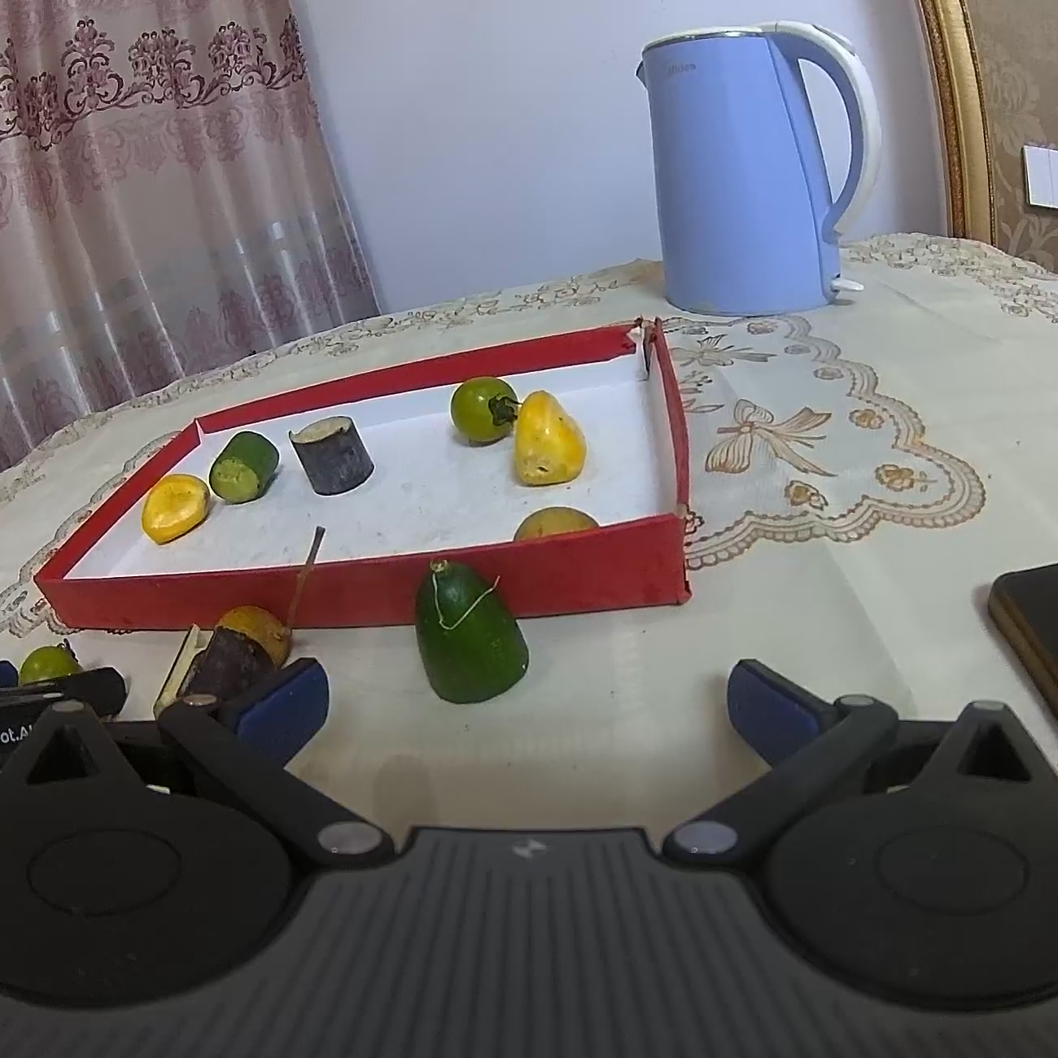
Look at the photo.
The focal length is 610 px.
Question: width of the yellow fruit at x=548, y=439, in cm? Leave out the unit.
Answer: 3.0

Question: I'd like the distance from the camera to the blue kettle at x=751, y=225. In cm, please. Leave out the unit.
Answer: 39.1

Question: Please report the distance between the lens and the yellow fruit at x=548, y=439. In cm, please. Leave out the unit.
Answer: 25.5

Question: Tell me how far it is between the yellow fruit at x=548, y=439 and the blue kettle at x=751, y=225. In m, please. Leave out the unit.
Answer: 0.276

